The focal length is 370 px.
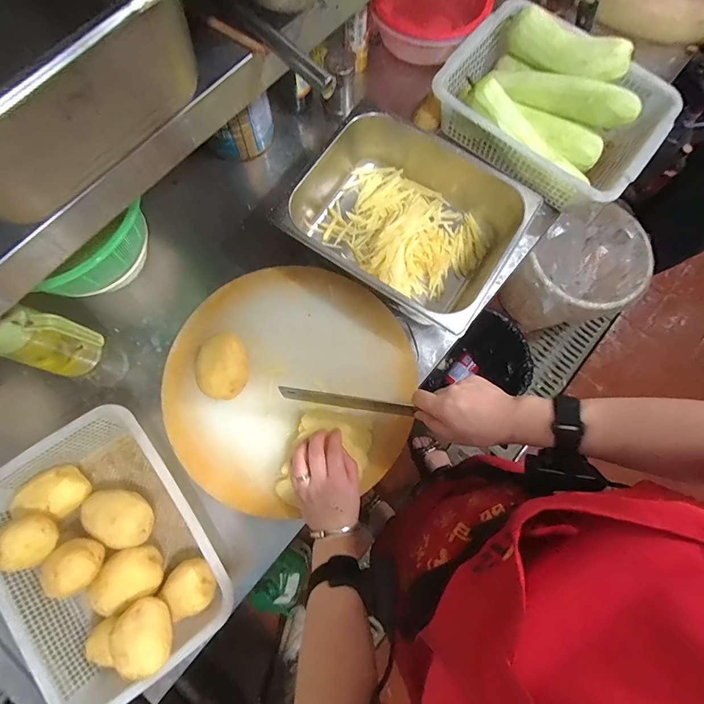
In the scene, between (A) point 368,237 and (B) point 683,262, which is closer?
(A) point 368,237

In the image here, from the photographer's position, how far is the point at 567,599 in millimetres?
205

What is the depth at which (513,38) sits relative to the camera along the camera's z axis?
0.566 m

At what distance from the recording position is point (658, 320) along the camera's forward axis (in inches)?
46.22

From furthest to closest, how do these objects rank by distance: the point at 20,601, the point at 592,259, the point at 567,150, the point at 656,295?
the point at 656,295 > the point at 592,259 > the point at 567,150 > the point at 20,601

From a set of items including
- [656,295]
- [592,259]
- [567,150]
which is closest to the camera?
[567,150]

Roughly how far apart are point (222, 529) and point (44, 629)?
8.63 inches

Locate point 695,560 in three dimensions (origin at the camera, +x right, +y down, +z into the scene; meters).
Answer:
(0.184, 0.111, 0.199)

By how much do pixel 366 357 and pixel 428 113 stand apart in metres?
0.432

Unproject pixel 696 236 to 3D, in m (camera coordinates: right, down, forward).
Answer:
(0.934, -0.313, 1.010)

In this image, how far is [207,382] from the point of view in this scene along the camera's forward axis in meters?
0.478

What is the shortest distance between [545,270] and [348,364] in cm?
70.9

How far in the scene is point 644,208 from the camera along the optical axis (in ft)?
3.423

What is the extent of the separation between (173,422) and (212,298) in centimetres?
18.5

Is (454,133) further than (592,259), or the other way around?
(592,259)

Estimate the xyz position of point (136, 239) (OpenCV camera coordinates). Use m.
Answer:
(-0.287, -0.149, 0.496)

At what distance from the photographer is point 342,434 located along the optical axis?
0.504 metres

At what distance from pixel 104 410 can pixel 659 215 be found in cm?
136.9

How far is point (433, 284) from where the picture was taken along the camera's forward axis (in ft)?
1.972

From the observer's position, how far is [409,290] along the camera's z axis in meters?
0.597

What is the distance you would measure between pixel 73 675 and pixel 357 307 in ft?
1.910

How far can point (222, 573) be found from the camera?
438 millimetres

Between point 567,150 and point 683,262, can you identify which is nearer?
point 567,150
